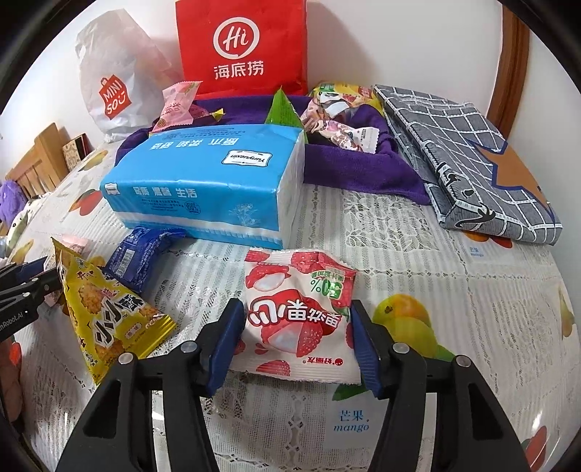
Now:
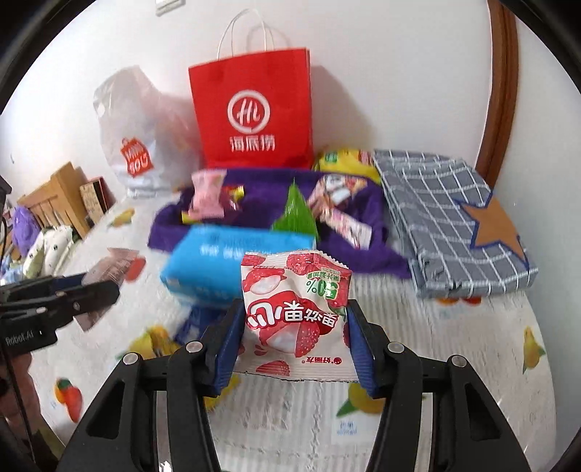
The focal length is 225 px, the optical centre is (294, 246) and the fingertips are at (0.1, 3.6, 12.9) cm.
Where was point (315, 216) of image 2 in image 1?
[307, 129]
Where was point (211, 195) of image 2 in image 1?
[181, 103]
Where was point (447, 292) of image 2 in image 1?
[480, 219]
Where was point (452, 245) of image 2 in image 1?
[474, 175]
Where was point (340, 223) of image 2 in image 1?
[337, 133]
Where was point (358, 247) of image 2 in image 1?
[361, 151]
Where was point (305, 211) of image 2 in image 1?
[292, 114]
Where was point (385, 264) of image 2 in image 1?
[396, 183]
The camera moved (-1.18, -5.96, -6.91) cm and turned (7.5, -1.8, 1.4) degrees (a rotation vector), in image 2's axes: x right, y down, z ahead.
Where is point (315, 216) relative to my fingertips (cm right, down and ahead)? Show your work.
In image 1: (307, 129)
Lens distortion: too large to triangulate
Depth by eye ≈ 31.5 cm
Right of the camera = (x - centre x) × depth / focal length = (315 - 294) × 31.5 / 225 = 2.9 cm
Down from the camera = (y - centre y) × depth / focal length = (216 - 246) × 31.5 / 225 = -4.2 cm
From the fingertips = (right, down, depth) - fingertips = (2.9, -4.2, 31.5) - (0.1, 3.6, 12.9) = (2.8, -7.8, 18.6) cm
If I closed now, would that point be between the fingertips? no
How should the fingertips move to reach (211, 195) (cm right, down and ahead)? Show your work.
In image 1: (181, 103)
Lens distortion: too large to triangulate
Depth by eye ≈ 27.8 cm
Right of the camera ≈ -11.0 cm
Down from the camera ≈ -6.8 cm
From the fingertips = (right, down, depth) - fingertips = (-11.0, -6.8, 27.8) - (0.1, 3.6, 12.9) = (-11.1, -10.4, 14.9) cm
If I closed now, would that point be between the fingertips? no
